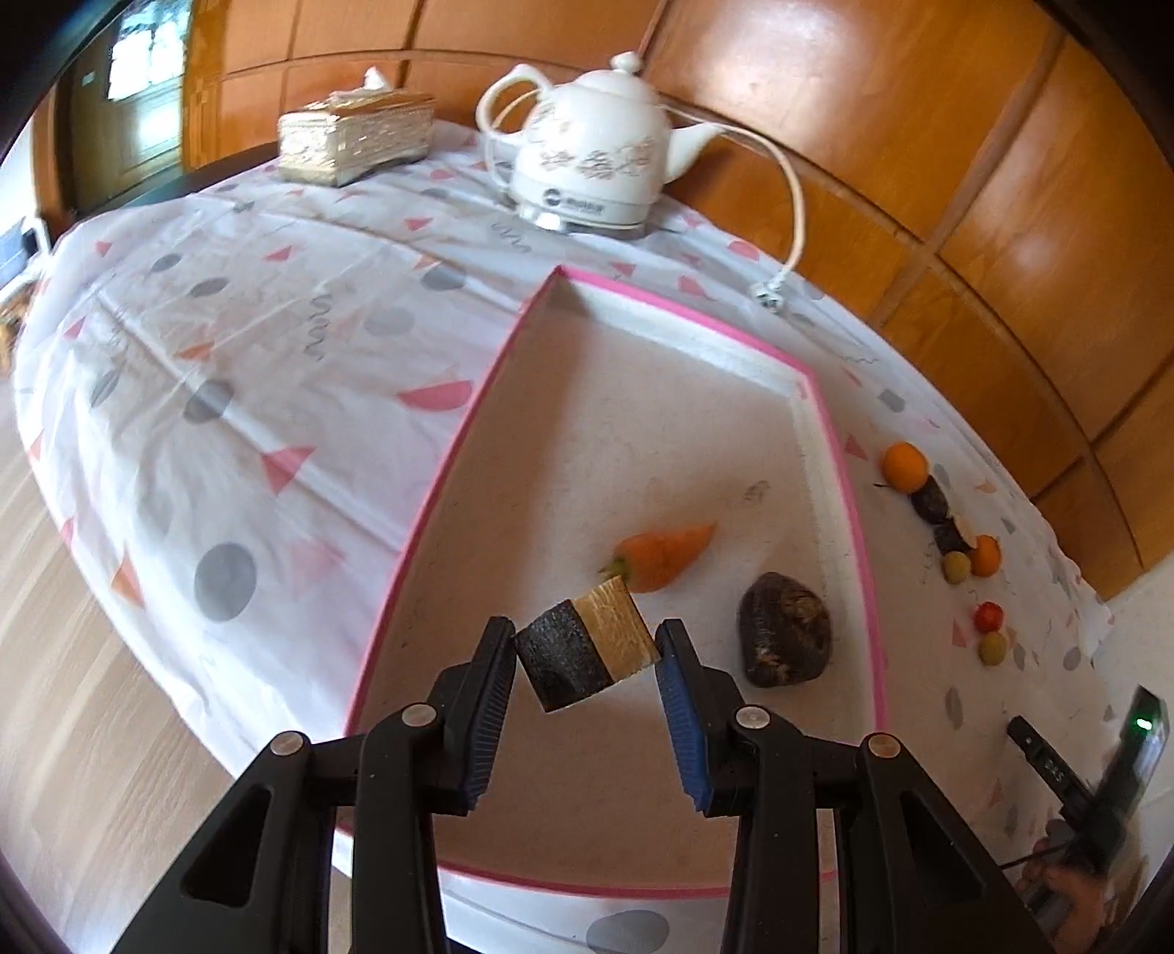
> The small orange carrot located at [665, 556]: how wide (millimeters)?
21
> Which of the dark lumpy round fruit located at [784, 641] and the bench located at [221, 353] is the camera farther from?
bench
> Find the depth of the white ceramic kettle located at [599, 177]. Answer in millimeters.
317
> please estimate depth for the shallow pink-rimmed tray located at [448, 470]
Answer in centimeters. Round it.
15
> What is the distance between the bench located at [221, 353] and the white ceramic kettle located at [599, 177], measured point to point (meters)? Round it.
0.33
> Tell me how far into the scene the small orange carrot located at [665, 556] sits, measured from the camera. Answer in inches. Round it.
6
